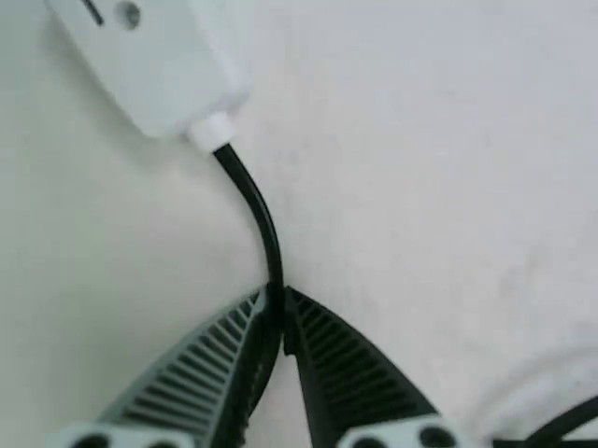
**Distance of the spot at pixel x=448, y=146 from camera < 2 inches?**
no

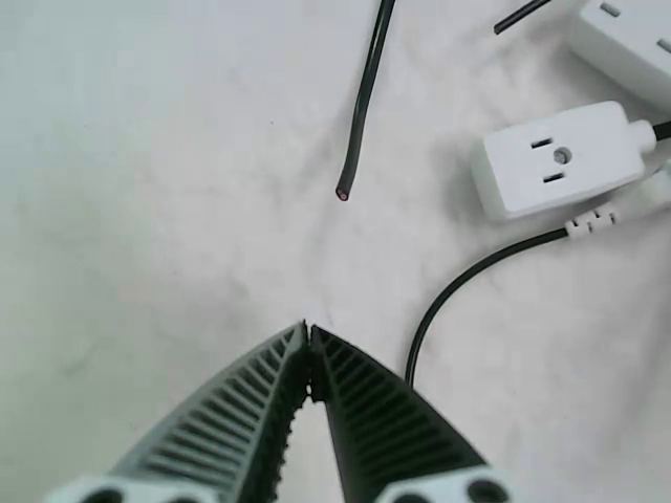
**Distance of the white outlet socket seen at x=555, y=158 from camera < 2.6 inches?**
no

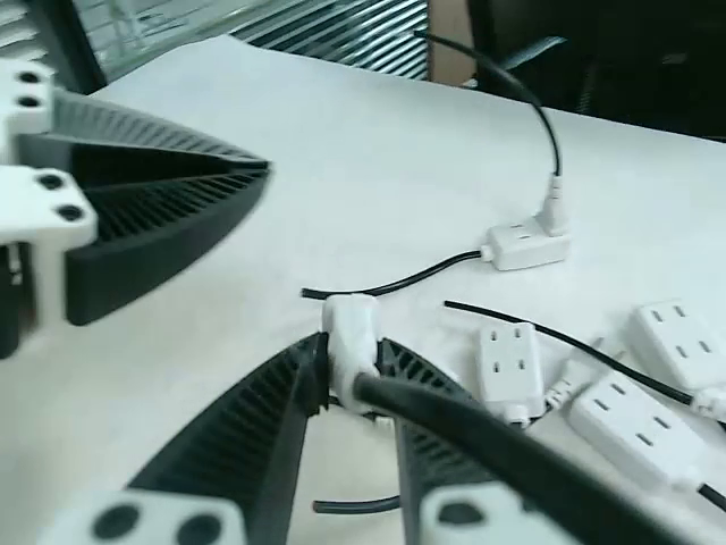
**Distance of the spot at pixel x=261, y=148 from camera < 40 inches?**
yes

